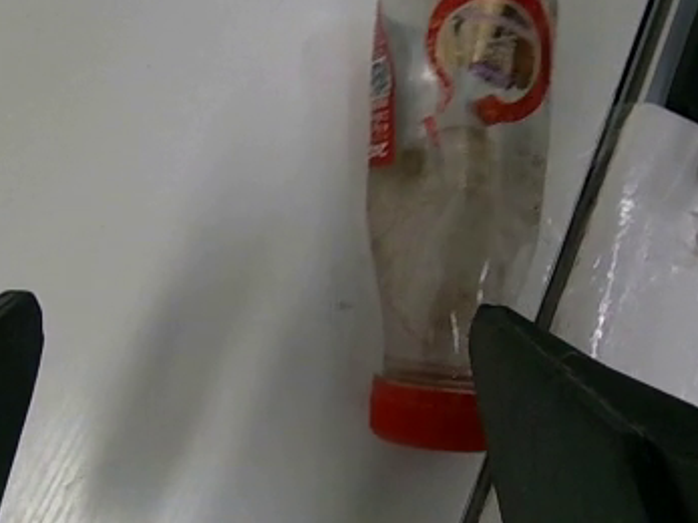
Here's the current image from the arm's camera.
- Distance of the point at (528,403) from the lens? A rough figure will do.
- 119 mm
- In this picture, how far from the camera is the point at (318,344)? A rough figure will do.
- 262 mm
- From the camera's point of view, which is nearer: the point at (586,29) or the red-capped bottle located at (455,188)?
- the red-capped bottle located at (455,188)
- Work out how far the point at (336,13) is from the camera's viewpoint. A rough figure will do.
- 288 mm
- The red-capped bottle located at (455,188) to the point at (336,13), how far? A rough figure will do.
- 88 mm
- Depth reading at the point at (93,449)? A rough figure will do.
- 244 mm
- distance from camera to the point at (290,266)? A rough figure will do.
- 266 mm
